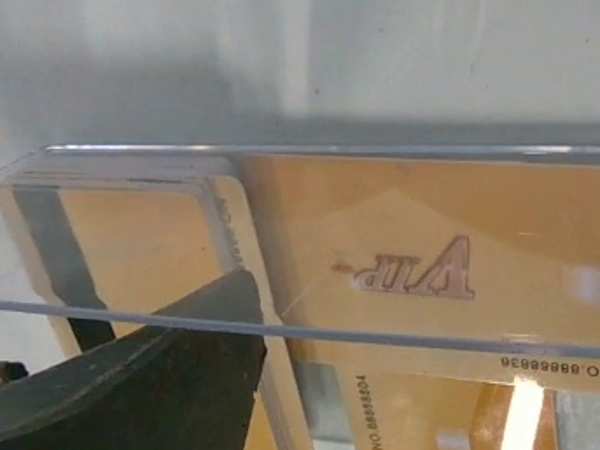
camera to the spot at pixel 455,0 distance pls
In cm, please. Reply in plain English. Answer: Around 13.6 centimeters.
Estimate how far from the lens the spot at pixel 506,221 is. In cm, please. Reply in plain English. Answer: It's roughly 15.2 centimeters from the lens.
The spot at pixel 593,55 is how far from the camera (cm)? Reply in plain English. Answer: Estimated at 12.9 centimeters.
